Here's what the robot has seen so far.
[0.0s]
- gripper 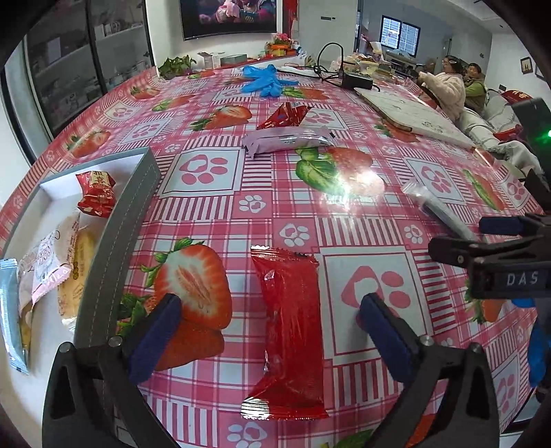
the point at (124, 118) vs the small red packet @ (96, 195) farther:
the point at (124, 118)
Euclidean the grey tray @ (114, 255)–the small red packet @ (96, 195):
6.2 cm
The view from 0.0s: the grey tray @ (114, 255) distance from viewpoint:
10.4 cm
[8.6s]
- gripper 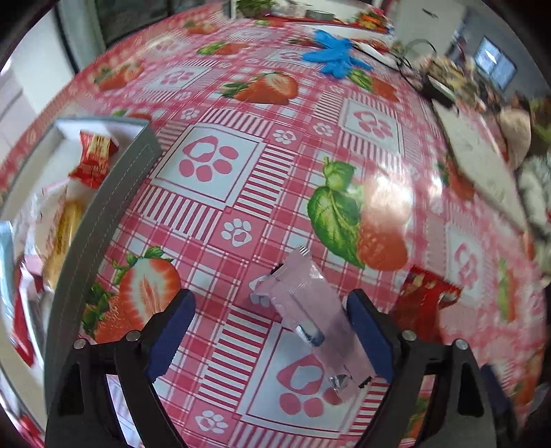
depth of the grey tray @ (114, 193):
11.0 cm
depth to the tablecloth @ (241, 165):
14.8 cm
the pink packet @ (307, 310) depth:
10.3 cm
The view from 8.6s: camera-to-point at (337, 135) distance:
16.9 cm
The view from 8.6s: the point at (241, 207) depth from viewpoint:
13.6 cm
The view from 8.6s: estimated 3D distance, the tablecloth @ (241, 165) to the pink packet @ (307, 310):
10.8 cm
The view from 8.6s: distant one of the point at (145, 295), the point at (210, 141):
the point at (210, 141)
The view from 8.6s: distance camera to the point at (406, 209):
14.6 cm
